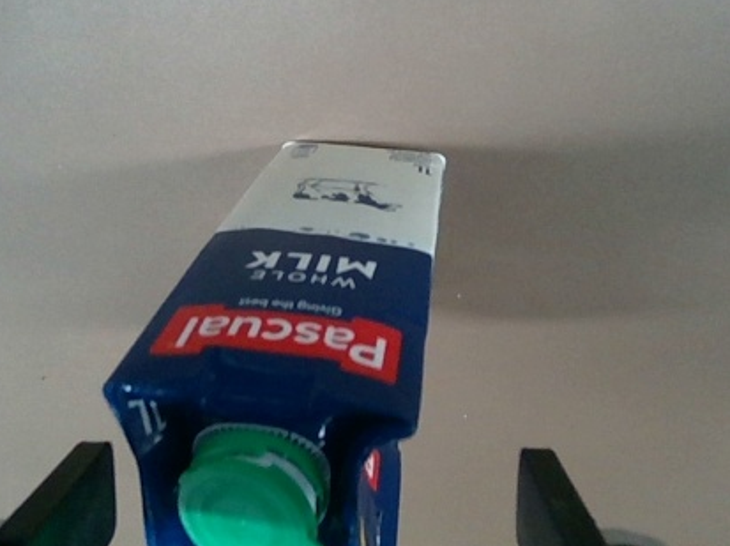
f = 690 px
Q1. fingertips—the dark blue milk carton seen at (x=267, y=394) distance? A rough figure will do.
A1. It's 4 centimetres.

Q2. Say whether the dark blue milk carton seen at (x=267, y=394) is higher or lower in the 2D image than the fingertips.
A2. The dark blue milk carton seen at (x=267, y=394) is higher in the 2D image.

